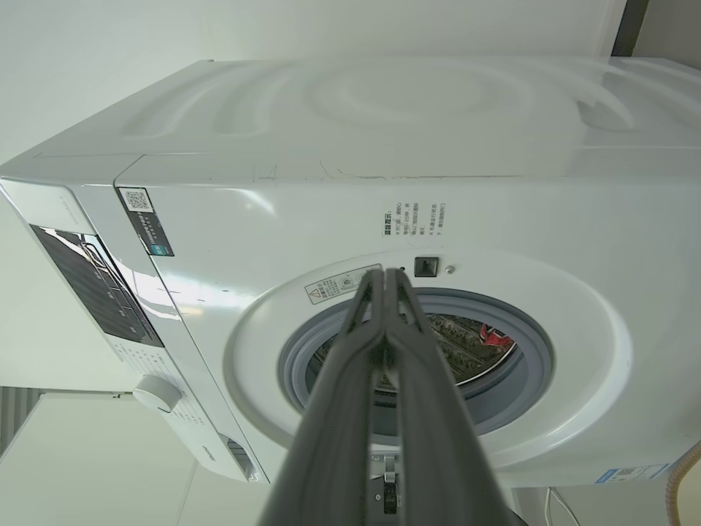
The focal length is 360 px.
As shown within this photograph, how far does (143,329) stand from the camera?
407 mm

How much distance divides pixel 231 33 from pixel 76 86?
14.37 inches

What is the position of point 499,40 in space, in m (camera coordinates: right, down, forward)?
(0.311, -0.466, 0.719)

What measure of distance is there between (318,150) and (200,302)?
18.8 centimetres

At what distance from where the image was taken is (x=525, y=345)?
15.76 inches

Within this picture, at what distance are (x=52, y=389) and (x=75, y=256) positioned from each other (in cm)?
143.6

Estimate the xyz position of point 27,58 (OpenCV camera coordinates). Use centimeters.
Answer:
(-67.6, -42.9, 77.1)

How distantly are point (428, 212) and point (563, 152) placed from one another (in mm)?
128

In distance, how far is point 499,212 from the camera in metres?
0.274

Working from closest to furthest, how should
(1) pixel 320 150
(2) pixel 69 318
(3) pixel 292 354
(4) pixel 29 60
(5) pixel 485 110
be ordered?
(1) pixel 320 150
(5) pixel 485 110
(3) pixel 292 354
(4) pixel 29 60
(2) pixel 69 318

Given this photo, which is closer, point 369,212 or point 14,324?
point 369,212

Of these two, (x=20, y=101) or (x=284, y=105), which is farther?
(x=20, y=101)

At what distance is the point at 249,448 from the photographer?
57.7cm

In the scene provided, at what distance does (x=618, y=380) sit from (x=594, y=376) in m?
0.027

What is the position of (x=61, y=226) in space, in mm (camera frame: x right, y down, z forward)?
(-251, -32, 329)

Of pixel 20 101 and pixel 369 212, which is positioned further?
pixel 20 101

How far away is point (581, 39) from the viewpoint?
2.288ft

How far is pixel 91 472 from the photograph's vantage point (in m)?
1.132

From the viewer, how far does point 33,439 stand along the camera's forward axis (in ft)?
4.064

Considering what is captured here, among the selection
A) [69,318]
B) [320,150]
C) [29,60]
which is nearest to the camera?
[320,150]

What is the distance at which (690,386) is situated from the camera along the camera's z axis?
1.347ft

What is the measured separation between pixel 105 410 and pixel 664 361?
5.089ft

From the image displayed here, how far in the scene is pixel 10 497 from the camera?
1.108 m
